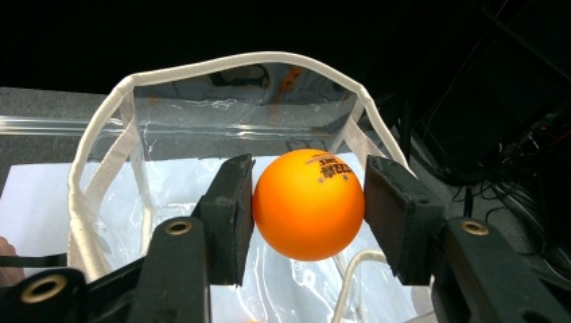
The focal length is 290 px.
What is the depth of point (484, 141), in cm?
133.5
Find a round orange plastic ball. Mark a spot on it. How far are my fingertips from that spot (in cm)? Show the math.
Where the fingertips would meet: pixel (308, 178), depth ~ 11.2 cm
Round orange plastic ball: pixel (307, 205), depth ~ 7.7 cm
Ahead = object depth - fingertip depth = 7.7 - 11.2 = -3.5 cm
Right of the fingertips ~ -0.3 cm
Down from the fingertips ~ 0.5 cm
Straight-line distance = sqrt(ahead**2 + right**2 + down**2) = sqrt((-3.5)**2 + (-0.3)**2 + 0.5**2) = 3.5 cm
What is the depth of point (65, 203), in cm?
34.6
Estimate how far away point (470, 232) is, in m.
0.06
